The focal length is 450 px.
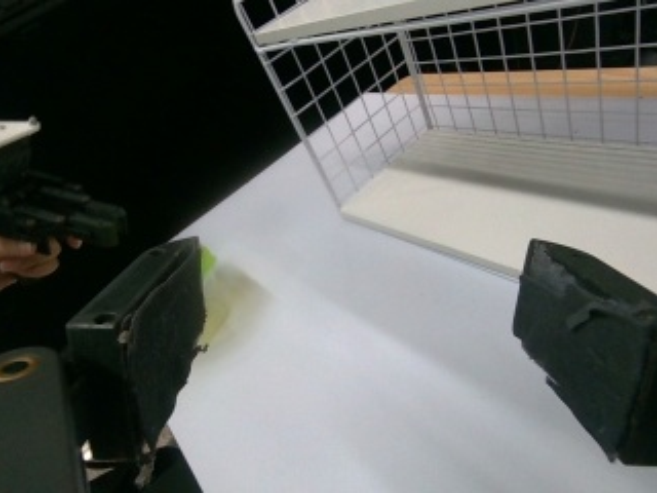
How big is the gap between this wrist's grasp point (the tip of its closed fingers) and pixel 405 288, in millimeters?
256

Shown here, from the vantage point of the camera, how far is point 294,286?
422mm

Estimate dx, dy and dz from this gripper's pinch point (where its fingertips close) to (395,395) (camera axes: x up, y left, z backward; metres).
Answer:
(-0.089, -0.038, -0.181)

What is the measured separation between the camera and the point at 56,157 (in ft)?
3.345

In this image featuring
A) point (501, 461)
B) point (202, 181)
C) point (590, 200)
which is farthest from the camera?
point (202, 181)

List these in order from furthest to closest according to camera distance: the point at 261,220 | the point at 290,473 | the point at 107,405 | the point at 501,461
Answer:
the point at 261,220 > the point at 290,473 > the point at 501,461 > the point at 107,405

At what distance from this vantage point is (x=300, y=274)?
43.3 cm

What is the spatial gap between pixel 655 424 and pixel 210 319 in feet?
1.328

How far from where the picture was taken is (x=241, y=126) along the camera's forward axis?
4.082 feet

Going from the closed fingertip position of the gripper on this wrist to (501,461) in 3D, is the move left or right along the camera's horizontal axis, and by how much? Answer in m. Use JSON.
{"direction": "right", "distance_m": 0.087}

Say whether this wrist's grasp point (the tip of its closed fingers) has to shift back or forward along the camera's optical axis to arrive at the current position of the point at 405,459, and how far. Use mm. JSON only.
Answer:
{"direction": "forward", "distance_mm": 147}

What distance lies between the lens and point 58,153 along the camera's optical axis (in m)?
1.019

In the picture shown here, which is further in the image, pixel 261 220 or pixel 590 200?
pixel 261 220

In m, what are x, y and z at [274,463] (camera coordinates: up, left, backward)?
(-0.143, 0.036, -0.291)

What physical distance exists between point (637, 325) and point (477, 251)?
28.2cm

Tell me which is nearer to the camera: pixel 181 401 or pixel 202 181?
pixel 181 401

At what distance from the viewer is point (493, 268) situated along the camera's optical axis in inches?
13.11

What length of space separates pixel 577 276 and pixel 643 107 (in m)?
0.414

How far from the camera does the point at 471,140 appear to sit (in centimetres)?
45.9

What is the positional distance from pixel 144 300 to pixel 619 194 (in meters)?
0.351

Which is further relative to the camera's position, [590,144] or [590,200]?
[590,144]

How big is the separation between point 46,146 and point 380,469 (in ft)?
3.512

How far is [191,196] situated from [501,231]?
1.016 m

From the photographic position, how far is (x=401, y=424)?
0.910 ft

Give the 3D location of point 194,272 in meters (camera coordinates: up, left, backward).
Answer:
(-0.005, 0.028, -0.093)

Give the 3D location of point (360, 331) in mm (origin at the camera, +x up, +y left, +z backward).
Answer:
(-66, -24, -347)

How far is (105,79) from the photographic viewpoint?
1028mm
